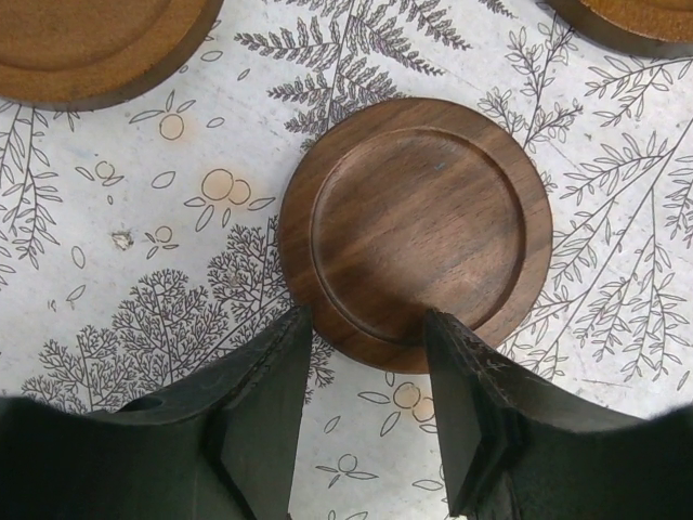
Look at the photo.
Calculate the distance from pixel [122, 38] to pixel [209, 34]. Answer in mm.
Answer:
roughly 26 millimetres
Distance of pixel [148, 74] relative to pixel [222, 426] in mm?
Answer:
roughly 126 millimetres
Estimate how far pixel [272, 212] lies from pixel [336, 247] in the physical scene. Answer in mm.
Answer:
roughly 25 millimetres
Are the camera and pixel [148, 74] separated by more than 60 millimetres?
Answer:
yes
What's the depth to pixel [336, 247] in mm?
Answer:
roughly 152 millimetres
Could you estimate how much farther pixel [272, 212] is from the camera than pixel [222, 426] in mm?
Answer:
roughly 97 millimetres
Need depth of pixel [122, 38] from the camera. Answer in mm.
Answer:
roughly 148 millimetres
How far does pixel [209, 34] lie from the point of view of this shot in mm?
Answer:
roughly 156 millimetres
